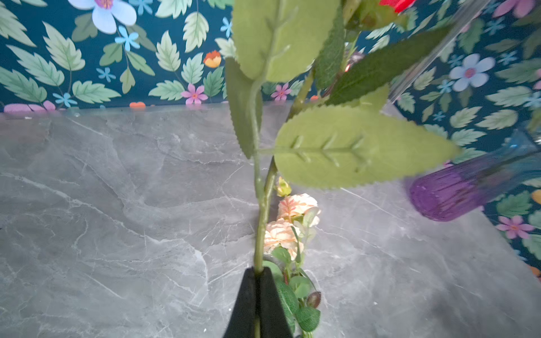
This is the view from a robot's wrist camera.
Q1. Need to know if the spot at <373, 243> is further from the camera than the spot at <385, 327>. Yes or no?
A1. Yes

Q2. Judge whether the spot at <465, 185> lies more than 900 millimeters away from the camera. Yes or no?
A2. No

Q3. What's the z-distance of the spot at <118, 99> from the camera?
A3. ~420 millimeters

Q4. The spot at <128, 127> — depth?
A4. ~394 millimeters

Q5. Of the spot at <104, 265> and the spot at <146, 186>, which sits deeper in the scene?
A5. The spot at <146, 186>

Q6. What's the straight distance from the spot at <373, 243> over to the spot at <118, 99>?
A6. ~622 millimeters

